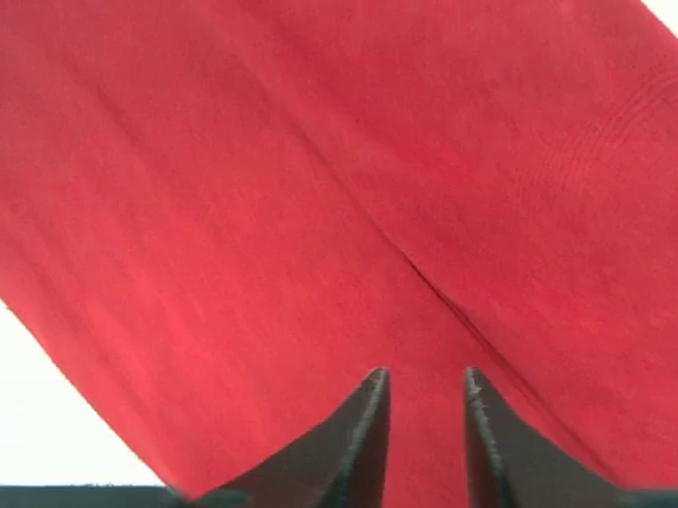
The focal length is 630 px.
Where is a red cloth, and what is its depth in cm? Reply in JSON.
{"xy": [260, 159], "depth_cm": 22.0}
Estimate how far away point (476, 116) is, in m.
0.201
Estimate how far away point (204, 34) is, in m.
0.214
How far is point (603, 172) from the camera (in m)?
0.198
